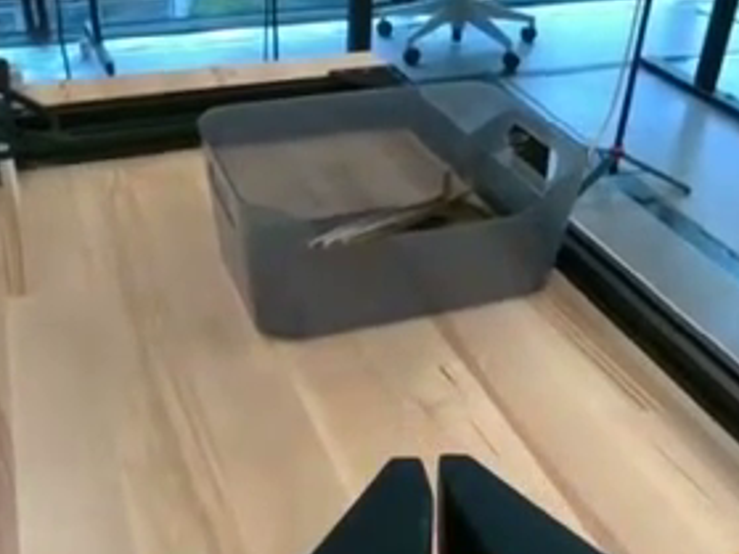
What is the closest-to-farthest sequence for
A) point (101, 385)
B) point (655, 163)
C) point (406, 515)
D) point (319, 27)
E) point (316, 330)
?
point (406, 515), point (101, 385), point (316, 330), point (655, 163), point (319, 27)

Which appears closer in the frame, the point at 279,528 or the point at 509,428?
the point at 279,528

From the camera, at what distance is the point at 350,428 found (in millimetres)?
401

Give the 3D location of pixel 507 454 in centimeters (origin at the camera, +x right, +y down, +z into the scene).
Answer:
(6.3, 8.1, 38.9)

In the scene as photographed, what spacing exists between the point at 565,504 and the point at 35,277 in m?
0.328

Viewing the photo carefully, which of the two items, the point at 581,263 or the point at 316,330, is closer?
the point at 316,330

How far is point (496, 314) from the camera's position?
486 millimetres

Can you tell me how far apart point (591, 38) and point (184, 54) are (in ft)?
5.516

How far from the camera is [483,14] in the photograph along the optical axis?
11.758 feet

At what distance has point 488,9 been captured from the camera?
359.1 cm

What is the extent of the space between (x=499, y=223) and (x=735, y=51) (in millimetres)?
3696

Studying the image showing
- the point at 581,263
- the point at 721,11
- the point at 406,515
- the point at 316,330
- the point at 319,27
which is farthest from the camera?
the point at 319,27

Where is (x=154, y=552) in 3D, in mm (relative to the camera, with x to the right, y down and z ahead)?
(-86, 110, 333)

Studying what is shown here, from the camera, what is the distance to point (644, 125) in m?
3.090

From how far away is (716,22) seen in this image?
10.655 feet

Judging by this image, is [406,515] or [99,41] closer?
[406,515]

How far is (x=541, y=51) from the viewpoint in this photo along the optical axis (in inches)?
142.80

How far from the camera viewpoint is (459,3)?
3563mm

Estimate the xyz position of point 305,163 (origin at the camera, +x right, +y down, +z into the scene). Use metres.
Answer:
(-0.047, -0.082, 0.636)

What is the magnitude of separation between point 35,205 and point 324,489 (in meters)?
0.330

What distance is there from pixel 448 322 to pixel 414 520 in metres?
0.397

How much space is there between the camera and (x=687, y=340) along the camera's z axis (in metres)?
0.451
